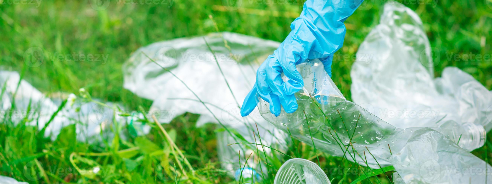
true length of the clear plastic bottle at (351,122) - 0.279 meters.
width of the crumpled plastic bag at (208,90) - 0.220 meters.
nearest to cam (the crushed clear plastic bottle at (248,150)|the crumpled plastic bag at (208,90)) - The crushed clear plastic bottle.
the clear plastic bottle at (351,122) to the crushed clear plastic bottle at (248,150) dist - 0.182 meters.
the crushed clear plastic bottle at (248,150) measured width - 0.087 meters.
